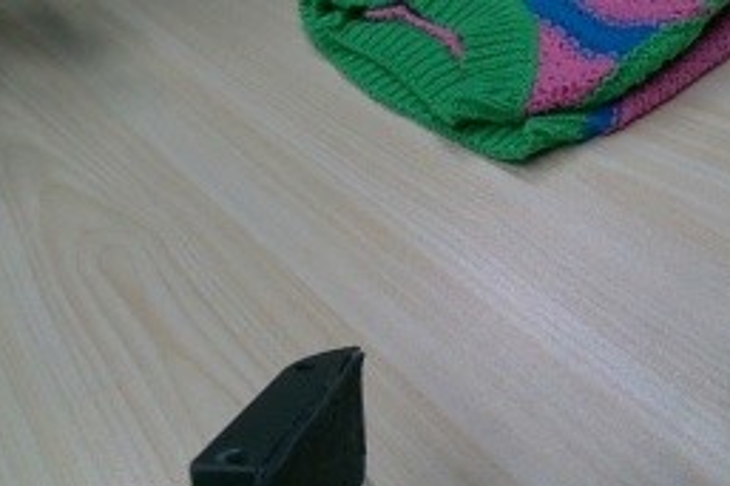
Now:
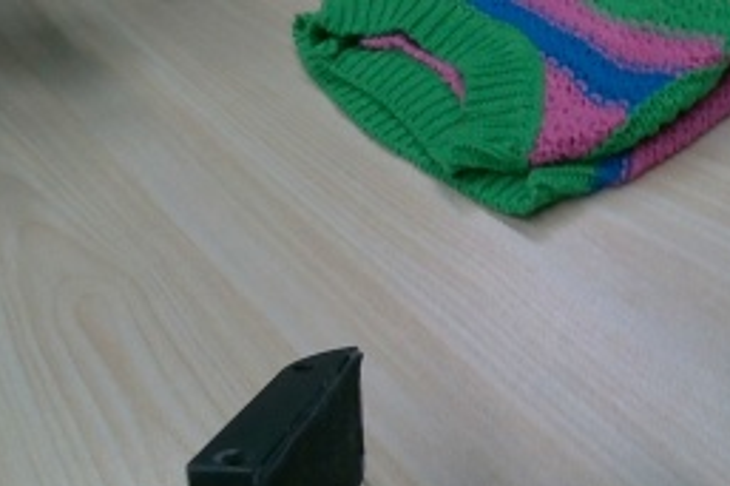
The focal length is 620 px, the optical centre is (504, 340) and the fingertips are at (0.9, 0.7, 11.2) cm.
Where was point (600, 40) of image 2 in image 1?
[590, 1]
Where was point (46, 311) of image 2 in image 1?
[70, 261]
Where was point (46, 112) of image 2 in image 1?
[62, 87]
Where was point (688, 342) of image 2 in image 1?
[677, 266]
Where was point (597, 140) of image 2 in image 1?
[589, 88]
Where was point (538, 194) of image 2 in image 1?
[534, 139]
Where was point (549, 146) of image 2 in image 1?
[544, 95]
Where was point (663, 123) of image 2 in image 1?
[649, 72]
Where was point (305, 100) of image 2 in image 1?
[312, 69]
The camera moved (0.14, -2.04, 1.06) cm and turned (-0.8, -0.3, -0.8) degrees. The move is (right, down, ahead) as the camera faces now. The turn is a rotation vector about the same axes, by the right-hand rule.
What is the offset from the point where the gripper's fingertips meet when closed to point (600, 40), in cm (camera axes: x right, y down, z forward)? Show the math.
Same point in image 1: (590, 1)
Lens distortion: small
With the camera's turn undone = (590, 1) rotated by (0.8, 0.3, 0.8) degrees = (599, -9)
Parallax in y = -9 - 40 = -49 px
Pixels from centre = -9 - 340 = -349 px
Depth = (focal length * move down - pixels from centre * move ahead) / parallax = (620 * (-2.04) - (-349) * 1.06) / (-49) = (-1264.8 - (-369.94)) / (-49) = -894.86 / (-49) = 18.3 cm
Right of the camera = (x - centre x) * depth / focal length = (600 - 504) * 18.3 / 620 = 2.8 cm
Down from the camera = (y - centre y) * depth / focal length = (40 - 340) * 18.3 / 620 = -8.9 cm
From the fingertips = (right, down, depth) - fingertips = (2.8, -8.9, 18.3) - (0.9, 0.7, 11.2) = (1.9, -9.6, 7.1) cm
Is that point where the fingertips would close? no
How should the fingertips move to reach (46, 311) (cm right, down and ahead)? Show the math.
Same point in image 1: (70, 261)
Lens distortion: small
With the camera's turn undone = (70, 261) rotated by (0.8, 0.3, 0.8) degrees = (75, 246)
Parallax in y = 246 - 311 = -65 px
Pixels from centre = 246 - 340 = -94 px
Depth = (focal length * move down - pixels from centre * move ahead) / parallax = (620 * (-2.04) - (-94) * 1.06) / (-65) = (-1264.8 - (-99.64)) / (-65) = -1165.16 / (-65) = 17.9 cm
Right of the camera: about -13.4 cm
Down from the camera: about -0.9 cm
From the fingertips = (right, down, depth) - fingertips = (-13.4, -0.9, 17.9) - (0.9, 0.7, 11.2) = (-14.3, -1.6, 6.7) cm
Is that point where the fingertips would close? no
